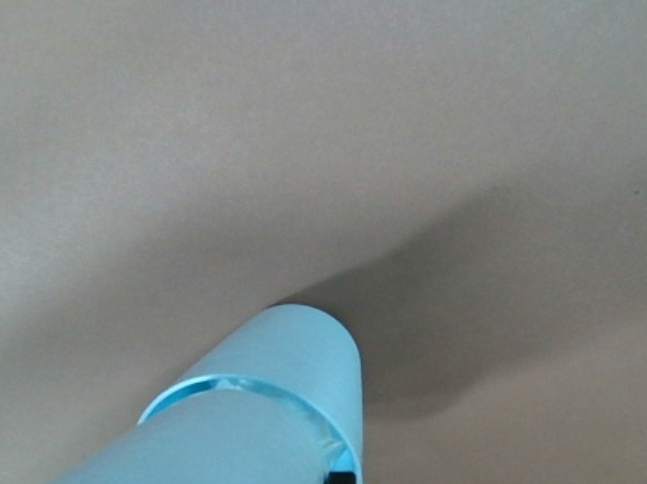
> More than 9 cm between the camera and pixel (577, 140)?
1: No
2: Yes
2
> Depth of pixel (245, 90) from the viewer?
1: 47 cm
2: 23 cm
2
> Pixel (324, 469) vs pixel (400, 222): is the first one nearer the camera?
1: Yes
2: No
1
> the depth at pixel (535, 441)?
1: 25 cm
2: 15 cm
1
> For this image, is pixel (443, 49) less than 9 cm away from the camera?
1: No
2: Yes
1
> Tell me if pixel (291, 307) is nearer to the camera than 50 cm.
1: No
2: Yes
2
